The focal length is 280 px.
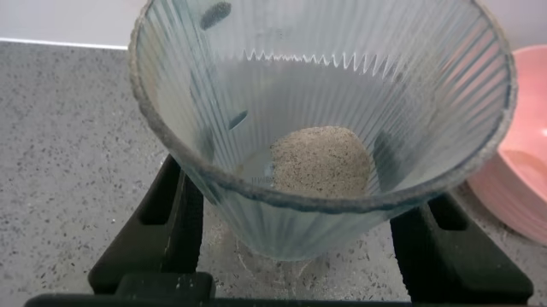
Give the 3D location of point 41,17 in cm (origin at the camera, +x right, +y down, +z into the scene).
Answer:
(-24.0, -14.3, 28.9)

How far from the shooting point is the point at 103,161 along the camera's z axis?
9.27 inches

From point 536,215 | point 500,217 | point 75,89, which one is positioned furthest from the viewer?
point 75,89

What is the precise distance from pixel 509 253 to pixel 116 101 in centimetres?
34.9

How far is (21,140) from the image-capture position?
9.77 inches

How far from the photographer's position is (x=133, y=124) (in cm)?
25.5

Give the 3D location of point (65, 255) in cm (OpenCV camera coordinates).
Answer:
(-14.5, 7.4, 19.6)

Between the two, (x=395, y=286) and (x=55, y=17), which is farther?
(x=55, y=17)

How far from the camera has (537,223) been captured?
148 mm

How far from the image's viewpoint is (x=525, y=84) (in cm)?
19.7

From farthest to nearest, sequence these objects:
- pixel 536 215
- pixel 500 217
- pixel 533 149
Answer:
pixel 533 149 > pixel 500 217 > pixel 536 215

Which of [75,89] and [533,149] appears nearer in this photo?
[533,149]

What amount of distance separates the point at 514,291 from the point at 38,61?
414 mm

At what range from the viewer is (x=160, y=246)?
7.1 cm

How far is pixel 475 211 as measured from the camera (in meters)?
0.206

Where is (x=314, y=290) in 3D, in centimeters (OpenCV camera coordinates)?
(3.0, 9.2, 18.2)

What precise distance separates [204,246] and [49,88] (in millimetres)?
239

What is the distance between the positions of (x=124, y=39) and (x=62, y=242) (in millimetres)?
216

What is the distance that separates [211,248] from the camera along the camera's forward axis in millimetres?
197

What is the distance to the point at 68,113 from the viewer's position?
0.263 meters

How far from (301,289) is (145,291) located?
146 mm

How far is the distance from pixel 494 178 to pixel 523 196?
0.016m
